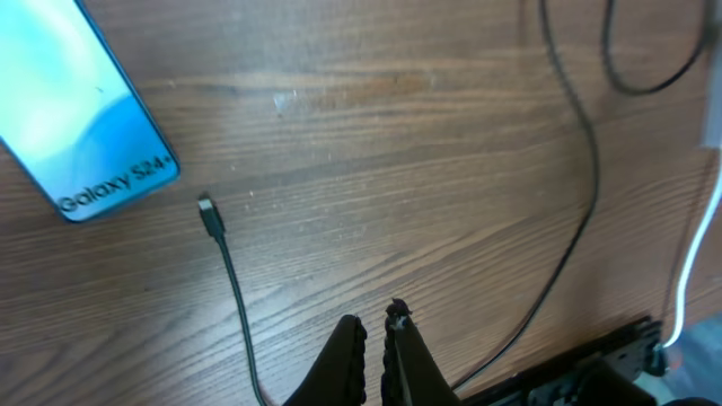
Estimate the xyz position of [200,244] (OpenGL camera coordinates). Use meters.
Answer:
(-0.117, -0.029, -0.265)

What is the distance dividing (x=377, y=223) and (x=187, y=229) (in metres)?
0.15

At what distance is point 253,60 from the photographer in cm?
24.8

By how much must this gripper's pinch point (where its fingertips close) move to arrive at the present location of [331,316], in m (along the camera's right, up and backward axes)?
(-0.026, -0.065, -0.227)

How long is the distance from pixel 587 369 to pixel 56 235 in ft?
1.77

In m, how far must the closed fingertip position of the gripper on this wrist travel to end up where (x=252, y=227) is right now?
0.20

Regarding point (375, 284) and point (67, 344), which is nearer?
point (67, 344)

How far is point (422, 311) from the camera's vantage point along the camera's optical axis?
360 millimetres

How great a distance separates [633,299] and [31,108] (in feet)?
2.14

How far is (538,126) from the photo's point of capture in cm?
35.5

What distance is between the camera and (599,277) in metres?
0.45

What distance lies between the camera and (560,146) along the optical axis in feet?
1.22

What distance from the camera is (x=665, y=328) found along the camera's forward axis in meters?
0.53

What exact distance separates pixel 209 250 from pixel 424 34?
0.23m

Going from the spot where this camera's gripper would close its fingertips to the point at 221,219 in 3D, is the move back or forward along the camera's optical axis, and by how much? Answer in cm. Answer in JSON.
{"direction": "forward", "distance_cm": 17.1}

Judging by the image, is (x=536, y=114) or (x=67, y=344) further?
(x=536, y=114)

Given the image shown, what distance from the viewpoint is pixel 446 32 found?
294 millimetres

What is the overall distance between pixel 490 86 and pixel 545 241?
18.6 cm

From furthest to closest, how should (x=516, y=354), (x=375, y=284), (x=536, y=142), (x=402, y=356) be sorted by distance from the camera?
(x=516, y=354), (x=536, y=142), (x=375, y=284), (x=402, y=356)

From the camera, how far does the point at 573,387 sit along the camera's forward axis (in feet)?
1.42

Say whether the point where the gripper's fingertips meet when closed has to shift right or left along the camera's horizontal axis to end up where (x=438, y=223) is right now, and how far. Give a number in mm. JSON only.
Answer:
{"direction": "right", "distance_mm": 71}

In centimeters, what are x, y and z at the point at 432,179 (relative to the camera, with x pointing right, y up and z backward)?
(6.2, 2.1, -32.5)

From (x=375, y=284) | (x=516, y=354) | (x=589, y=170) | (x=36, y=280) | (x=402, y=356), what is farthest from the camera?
(x=516, y=354)

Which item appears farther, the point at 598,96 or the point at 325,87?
the point at 598,96

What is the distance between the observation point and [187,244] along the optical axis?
0.26m

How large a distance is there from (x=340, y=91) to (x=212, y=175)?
0.363 feet

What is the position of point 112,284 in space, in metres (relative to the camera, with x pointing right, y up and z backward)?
(-0.172, -0.056, -0.251)
